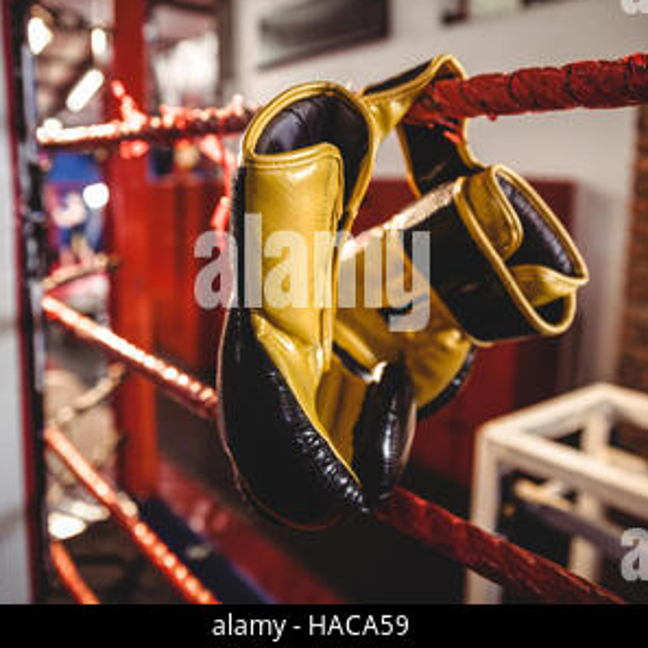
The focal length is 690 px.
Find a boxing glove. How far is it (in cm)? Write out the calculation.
Position in the image: (289, 319)
Edges: (293, 88), (310, 524)
Size in pixels = √((310 - 293)² + (524 - 88)²) = 436 px
Physical size ≈ 28.0 cm
Distance = focal length × physical size / size in pixels = 690 × 28.0 / 436 = 44.3 cm
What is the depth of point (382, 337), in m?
0.57
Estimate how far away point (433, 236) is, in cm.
51.5
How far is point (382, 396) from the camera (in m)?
0.50
